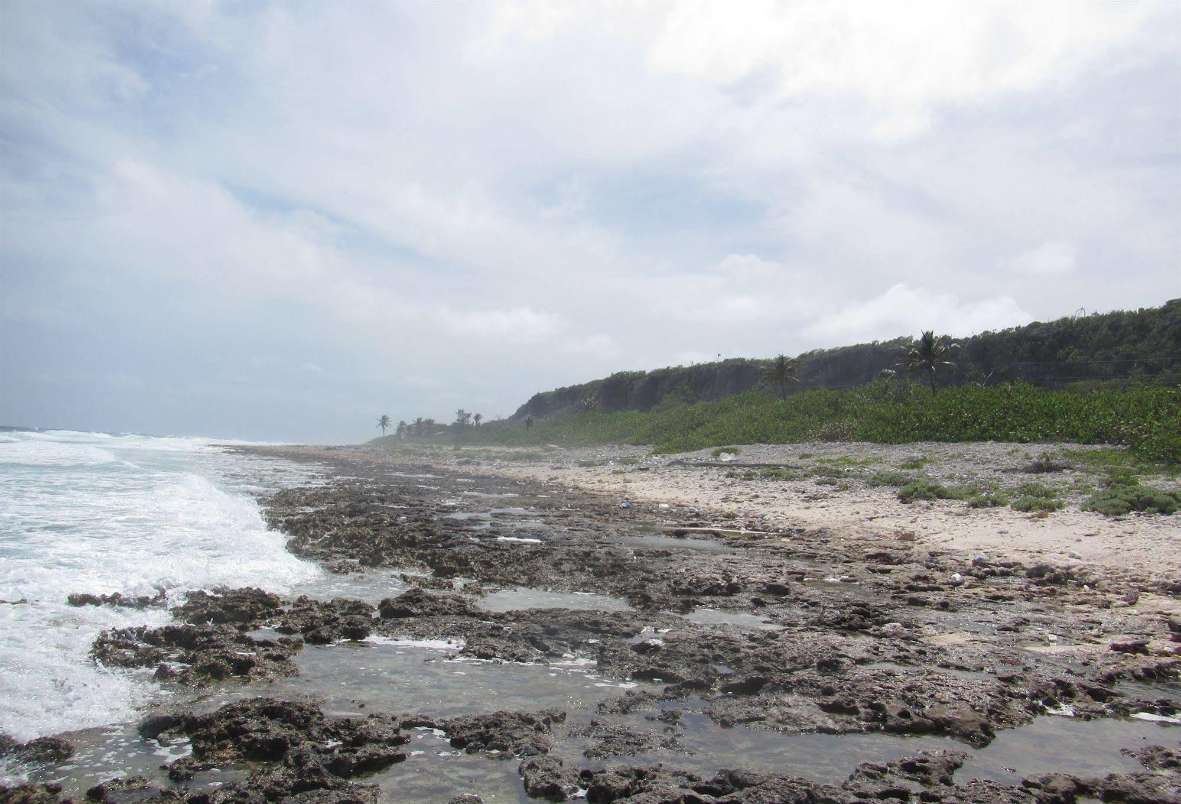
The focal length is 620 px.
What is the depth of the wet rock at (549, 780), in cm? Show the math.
Opposite edges: (520, 774), (580, 774)
Physical size ≈ 38.0 cm
Apparent size = 580 − 520 = 60 px
Depth = focal length × physical size ÷ apparent size = 620 × 38.0 ÷ 60 = 392.7 cm
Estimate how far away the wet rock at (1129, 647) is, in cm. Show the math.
Opposite edges: (1110, 646), (1147, 646)
Physical size ≈ 38.2 cm
Apparent size = 1147 − 1110 = 37 px
Depth = focal length × physical size ÷ apparent size = 620 × 38.2 ÷ 37 = 640.1 cm
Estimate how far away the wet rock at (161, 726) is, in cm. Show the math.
Opposite edges: (138, 726), (179, 726)
Physical size ≈ 29.9 cm
Apparent size = 179 − 138 = 41 px
Depth = focal length × physical size ÷ apparent size = 620 × 29.9 ÷ 41 = 452.1 cm
